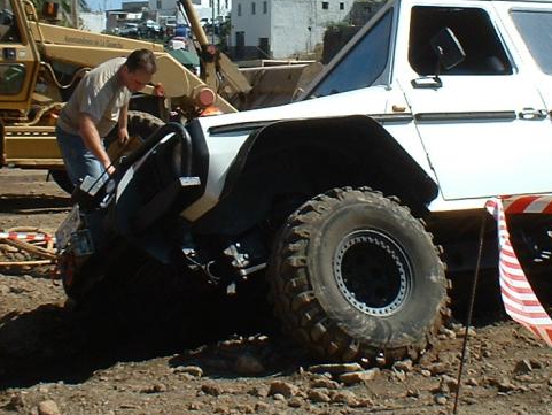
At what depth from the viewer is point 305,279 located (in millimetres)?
5133

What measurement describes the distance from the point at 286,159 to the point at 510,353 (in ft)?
5.27

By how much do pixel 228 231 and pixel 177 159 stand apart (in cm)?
51

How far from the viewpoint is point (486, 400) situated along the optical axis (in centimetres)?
480

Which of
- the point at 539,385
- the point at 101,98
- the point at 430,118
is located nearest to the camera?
the point at 539,385

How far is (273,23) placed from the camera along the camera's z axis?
59.3m

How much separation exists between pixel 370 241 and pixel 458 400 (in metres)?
1.03

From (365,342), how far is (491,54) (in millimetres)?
2252

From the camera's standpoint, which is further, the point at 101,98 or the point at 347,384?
the point at 101,98

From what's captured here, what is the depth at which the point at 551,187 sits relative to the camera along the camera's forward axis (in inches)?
240

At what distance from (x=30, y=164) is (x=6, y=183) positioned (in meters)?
2.52

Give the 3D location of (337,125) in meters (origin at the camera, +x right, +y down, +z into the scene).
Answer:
(0.33, -0.43, 5.56)

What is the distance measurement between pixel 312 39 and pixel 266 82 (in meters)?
46.9

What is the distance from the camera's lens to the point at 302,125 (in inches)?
216

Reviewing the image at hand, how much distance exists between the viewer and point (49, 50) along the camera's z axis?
10.9 metres

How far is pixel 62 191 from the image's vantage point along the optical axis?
12.1m

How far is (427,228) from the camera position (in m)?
6.08

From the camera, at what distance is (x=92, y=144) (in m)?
7.51

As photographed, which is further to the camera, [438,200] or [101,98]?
[101,98]

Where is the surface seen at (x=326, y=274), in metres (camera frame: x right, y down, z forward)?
(0.25, 0.33, 5.19)

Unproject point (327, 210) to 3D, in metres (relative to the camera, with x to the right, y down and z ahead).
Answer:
(0.26, 0.02, 5.33)

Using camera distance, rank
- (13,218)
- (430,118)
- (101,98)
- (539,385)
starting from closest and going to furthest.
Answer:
(539,385), (430,118), (101,98), (13,218)

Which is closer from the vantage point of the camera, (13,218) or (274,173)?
(274,173)
